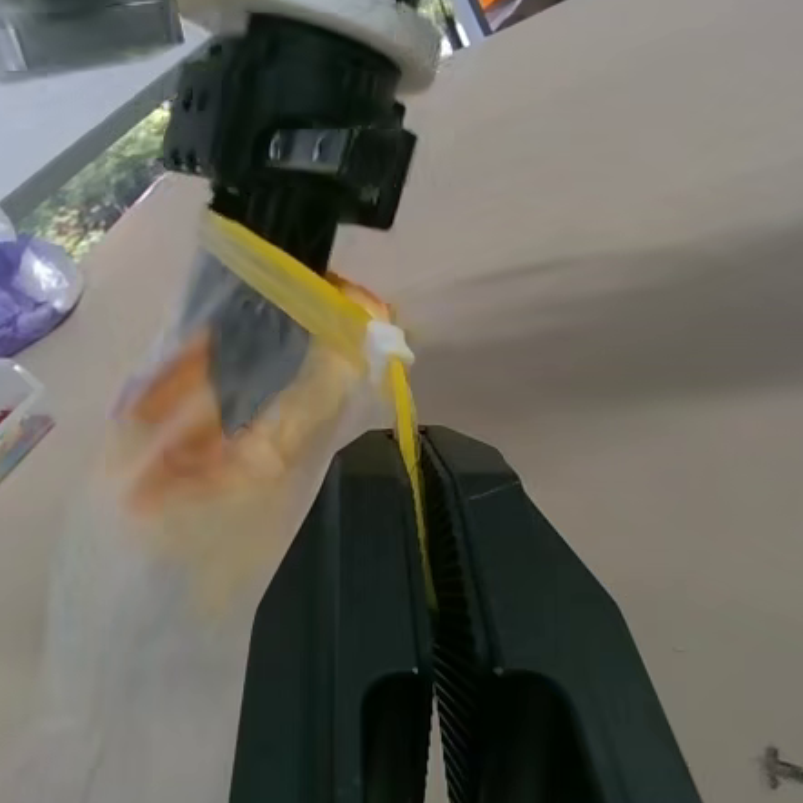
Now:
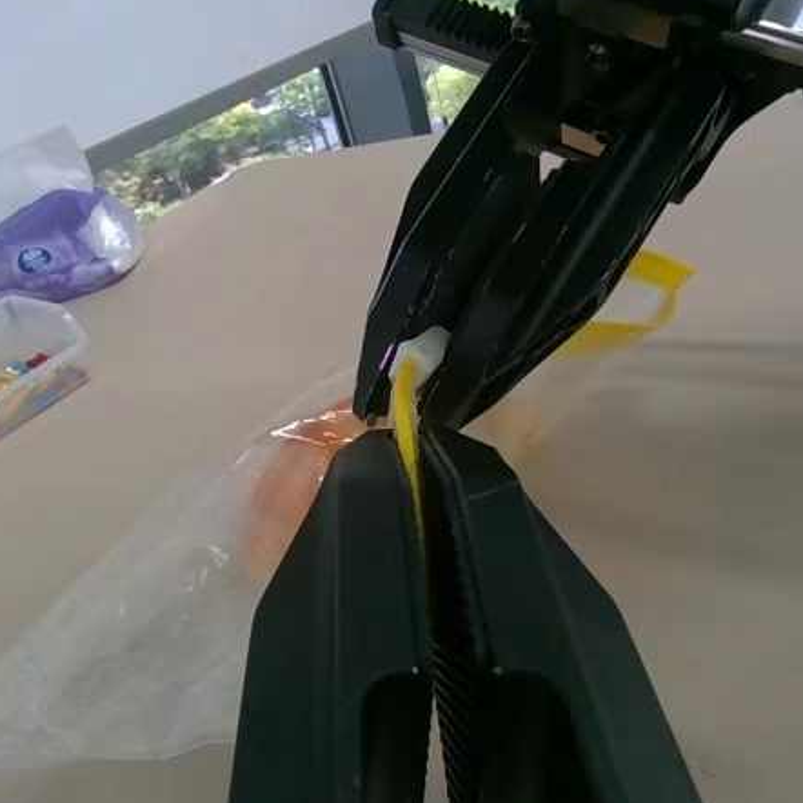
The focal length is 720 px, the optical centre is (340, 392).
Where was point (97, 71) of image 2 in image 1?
[1, 117]
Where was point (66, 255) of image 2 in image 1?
[7, 307]
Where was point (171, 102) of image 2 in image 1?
[83, 129]
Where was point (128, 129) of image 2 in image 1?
[47, 167]
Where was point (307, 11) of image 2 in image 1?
hidden
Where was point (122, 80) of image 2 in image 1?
[29, 120]
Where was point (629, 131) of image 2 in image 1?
moved
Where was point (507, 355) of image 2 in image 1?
moved
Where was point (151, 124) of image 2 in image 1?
[69, 156]
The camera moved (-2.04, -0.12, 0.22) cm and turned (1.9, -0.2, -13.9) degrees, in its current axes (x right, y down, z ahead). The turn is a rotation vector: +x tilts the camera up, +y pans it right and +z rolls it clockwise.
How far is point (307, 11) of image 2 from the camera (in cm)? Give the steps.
Same point in image 1: hidden, so can't triangulate
Depth by eye ≈ 95.8 cm
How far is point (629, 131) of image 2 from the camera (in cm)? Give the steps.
Same point in image 1: it moved, so can't triangulate
Depth by eye ≈ 11.5 cm
